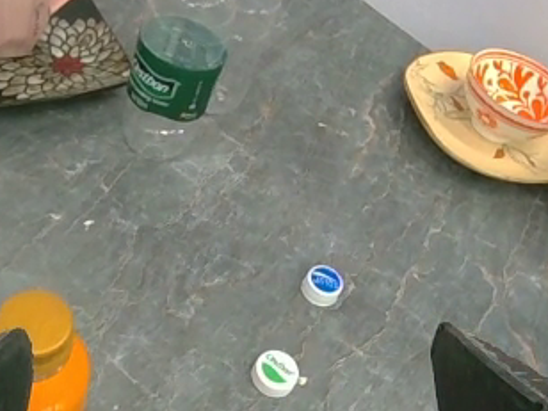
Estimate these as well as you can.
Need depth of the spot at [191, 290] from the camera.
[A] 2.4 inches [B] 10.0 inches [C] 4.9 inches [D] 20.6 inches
D
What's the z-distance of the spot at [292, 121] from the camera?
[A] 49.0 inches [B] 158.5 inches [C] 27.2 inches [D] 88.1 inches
C
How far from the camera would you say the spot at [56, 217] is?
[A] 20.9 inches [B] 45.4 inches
A
